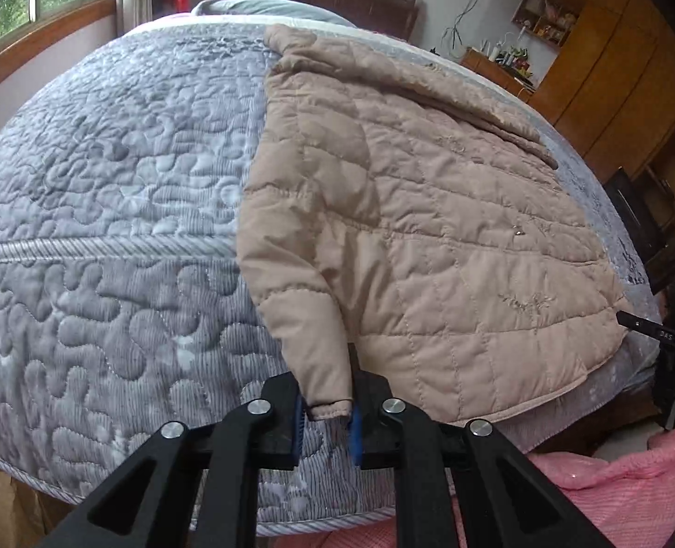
Guess how far the surface at <413, 396> is from the lens. Answer in inches. Just the number.
5.0
Checking: how far is the beige quilted jacket @ <417, 222> from the grey quilted bed @ <92, 222> (inches)? Just the number.
8.5
how much deeper in the frame is the surface at <560, 369> than the grey quilted bed @ <92, 222>
Answer in inches. Just the number.
0.9
How far back from the lens is the beige quilted jacket @ <417, 222> (inches)? Just the number.
7.0
